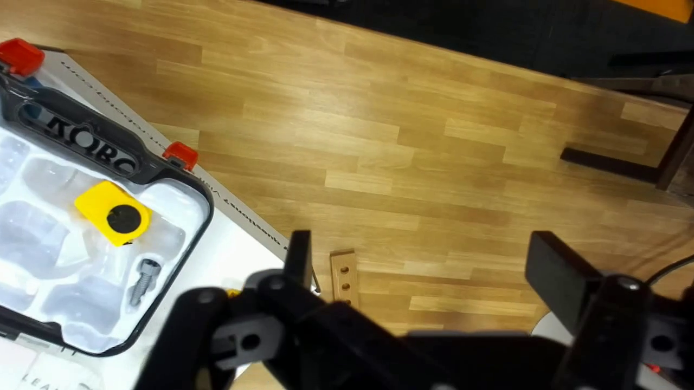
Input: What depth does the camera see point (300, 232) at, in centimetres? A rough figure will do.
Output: 15 centimetres
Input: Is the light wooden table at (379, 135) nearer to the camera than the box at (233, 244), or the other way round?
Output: the box
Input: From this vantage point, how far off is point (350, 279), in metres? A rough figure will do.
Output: 0.64 metres
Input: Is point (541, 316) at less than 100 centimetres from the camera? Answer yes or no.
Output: yes
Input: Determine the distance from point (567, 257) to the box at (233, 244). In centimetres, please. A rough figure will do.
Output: 40 centimetres
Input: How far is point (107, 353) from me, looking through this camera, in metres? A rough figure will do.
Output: 0.43 metres
